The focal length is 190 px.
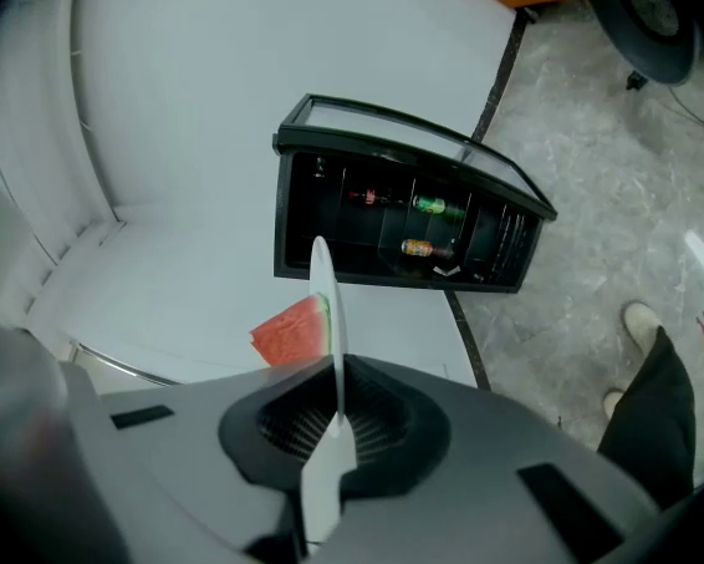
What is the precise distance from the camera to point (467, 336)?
3.198ft

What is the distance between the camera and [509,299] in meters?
0.779

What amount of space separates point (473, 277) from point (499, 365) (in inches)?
20.32

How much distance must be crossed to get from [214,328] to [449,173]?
108.5 cm

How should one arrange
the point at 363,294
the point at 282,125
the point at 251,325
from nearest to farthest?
the point at 282,125, the point at 251,325, the point at 363,294

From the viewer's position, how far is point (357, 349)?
851mm

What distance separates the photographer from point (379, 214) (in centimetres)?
75.2

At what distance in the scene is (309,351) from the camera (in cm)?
14.6

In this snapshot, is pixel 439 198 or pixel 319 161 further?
pixel 439 198

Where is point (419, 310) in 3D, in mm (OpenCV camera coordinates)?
(384, 165, 1037)

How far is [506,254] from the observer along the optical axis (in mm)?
721

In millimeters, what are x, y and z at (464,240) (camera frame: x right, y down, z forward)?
(504, -177, 759)

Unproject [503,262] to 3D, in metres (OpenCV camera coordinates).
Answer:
(0.706, -0.082, 0.743)

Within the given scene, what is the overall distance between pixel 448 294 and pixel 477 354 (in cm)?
40.3

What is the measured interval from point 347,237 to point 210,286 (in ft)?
2.499

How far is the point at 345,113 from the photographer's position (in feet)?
1.729

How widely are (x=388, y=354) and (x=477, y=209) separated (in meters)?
0.756

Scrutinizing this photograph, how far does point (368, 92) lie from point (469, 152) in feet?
1.911

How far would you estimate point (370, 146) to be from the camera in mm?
378

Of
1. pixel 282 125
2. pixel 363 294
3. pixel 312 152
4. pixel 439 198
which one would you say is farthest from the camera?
pixel 363 294

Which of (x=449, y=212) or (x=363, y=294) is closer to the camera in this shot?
(x=449, y=212)

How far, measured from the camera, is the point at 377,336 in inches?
35.61

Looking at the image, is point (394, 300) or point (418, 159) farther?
point (394, 300)
